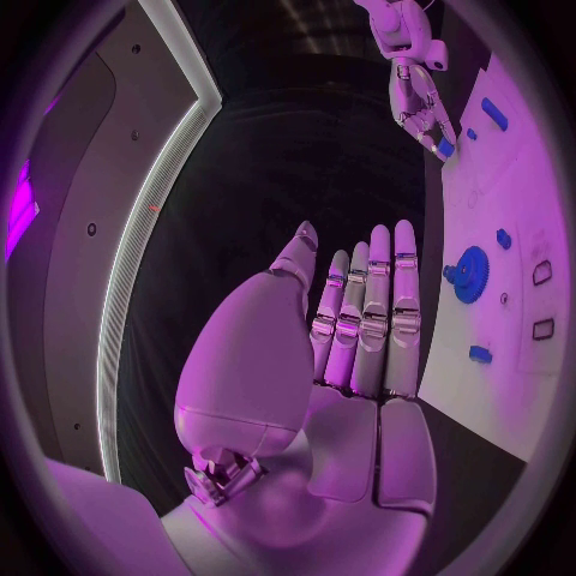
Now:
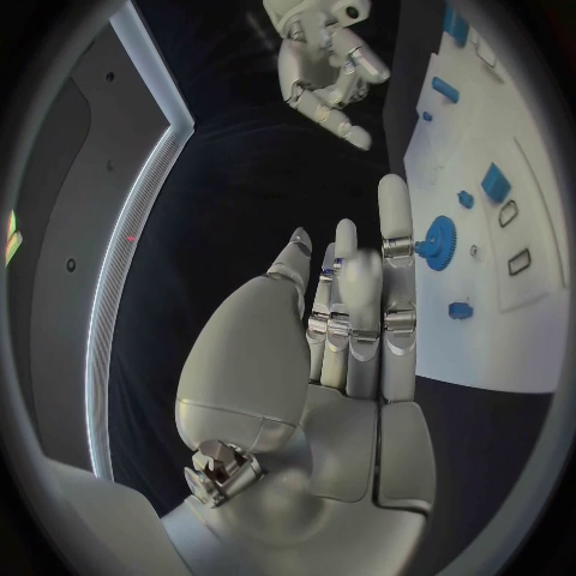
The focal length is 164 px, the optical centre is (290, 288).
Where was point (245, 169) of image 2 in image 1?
[273, 151]
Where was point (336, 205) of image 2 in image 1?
[365, 203]
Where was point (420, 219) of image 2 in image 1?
[453, 241]
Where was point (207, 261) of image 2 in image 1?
[227, 240]
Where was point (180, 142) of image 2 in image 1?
[207, 116]
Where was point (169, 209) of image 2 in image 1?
[193, 183]
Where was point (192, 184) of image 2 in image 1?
[217, 160]
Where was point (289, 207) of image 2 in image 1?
[316, 197]
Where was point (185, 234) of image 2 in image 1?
[207, 210]
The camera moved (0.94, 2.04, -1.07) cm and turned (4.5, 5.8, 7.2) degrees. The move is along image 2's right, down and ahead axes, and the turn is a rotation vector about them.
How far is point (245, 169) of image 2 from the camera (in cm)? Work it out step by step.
In image 1: (273, 151)
Lens distortion: too large to triangulate
Estimated depth ≈ 72.5 cm
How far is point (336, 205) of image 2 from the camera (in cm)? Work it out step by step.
In image 1: (365, 203)
Lens distortion: too large to triangulate
Estimated depth ≈ 56.2 cm
